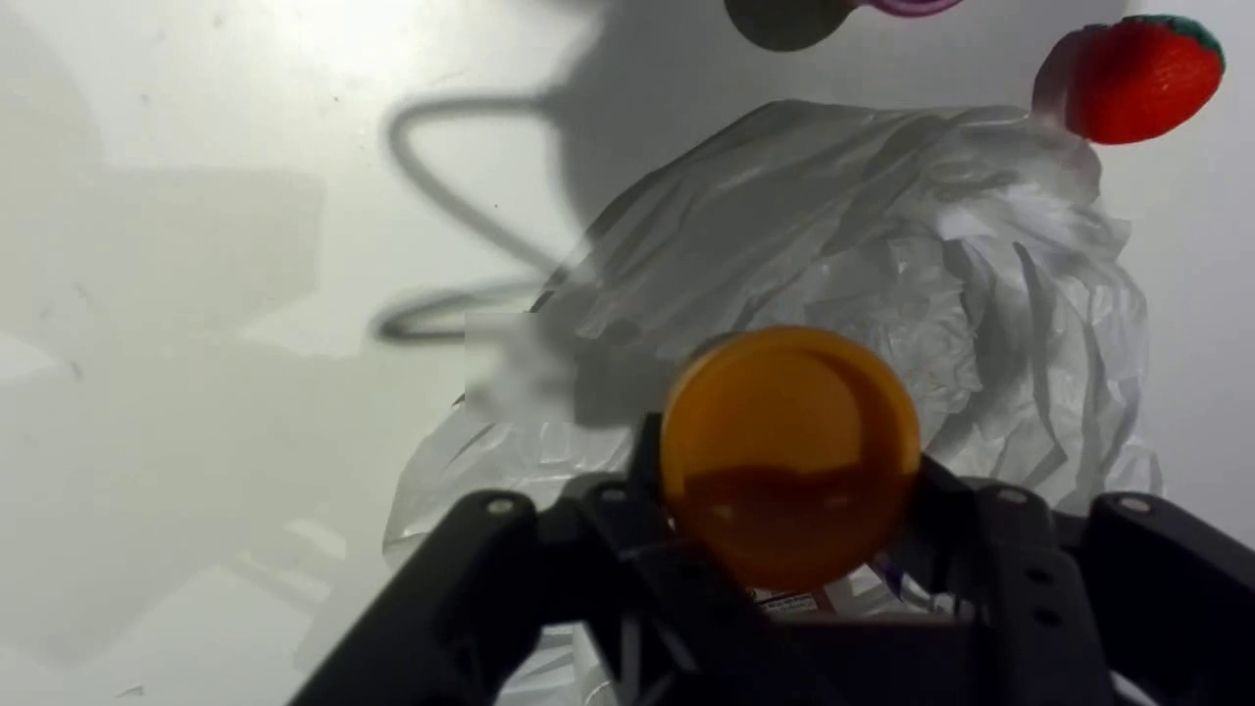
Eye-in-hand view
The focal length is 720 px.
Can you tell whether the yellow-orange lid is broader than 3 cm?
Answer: yes
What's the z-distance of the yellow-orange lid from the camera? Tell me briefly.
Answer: The yellow-orange lid is at a depth of 13.8 cm.
